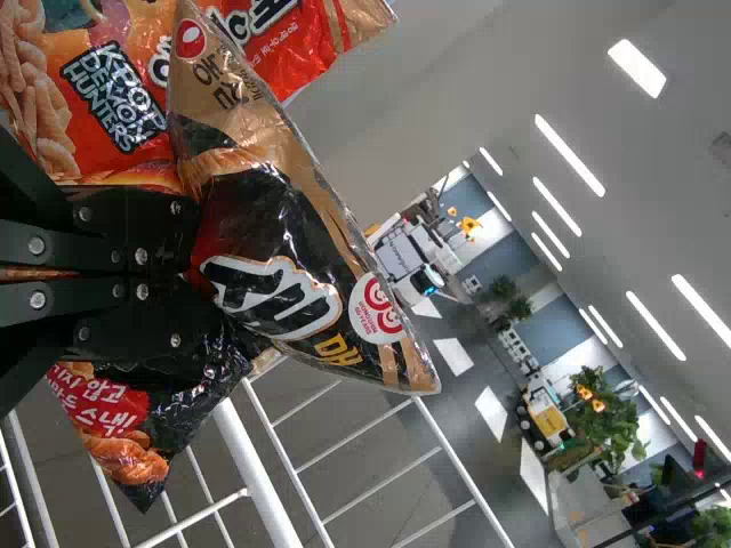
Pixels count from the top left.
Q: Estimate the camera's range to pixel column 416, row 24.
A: Depth: 134cm.
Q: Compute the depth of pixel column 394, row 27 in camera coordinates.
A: The depth is 137cm.
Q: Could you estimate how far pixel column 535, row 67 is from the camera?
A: 163cm or so.
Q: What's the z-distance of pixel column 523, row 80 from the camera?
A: About 166cm.
